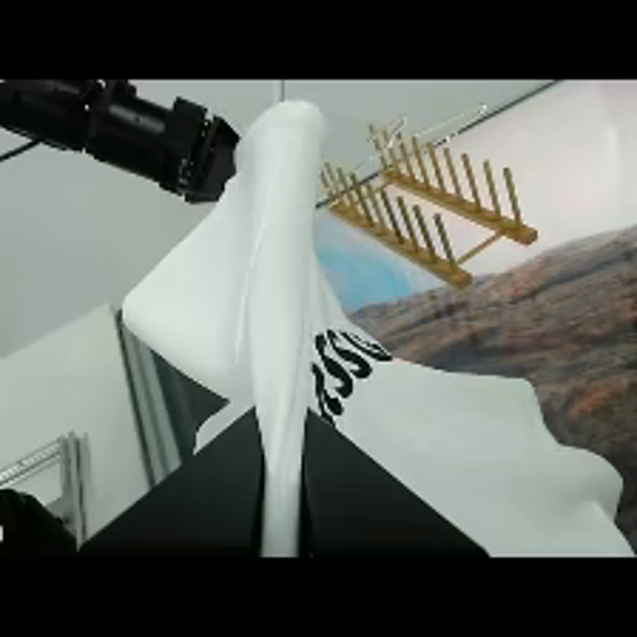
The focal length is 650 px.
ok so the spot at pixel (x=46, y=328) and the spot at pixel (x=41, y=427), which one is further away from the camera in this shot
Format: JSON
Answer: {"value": "spot at pixel (x=46, y=328)"}
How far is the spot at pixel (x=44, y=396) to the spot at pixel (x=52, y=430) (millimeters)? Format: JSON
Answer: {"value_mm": 109}
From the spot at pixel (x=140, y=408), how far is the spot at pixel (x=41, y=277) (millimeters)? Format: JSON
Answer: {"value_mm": 369}
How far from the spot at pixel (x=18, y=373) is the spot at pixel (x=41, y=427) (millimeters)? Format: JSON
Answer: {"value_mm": 209}
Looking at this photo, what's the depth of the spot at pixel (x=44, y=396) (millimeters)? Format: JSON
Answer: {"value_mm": 1050}
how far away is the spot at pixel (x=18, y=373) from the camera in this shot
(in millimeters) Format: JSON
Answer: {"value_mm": 1147}
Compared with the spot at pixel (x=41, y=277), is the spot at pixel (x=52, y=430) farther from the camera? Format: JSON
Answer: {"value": false}
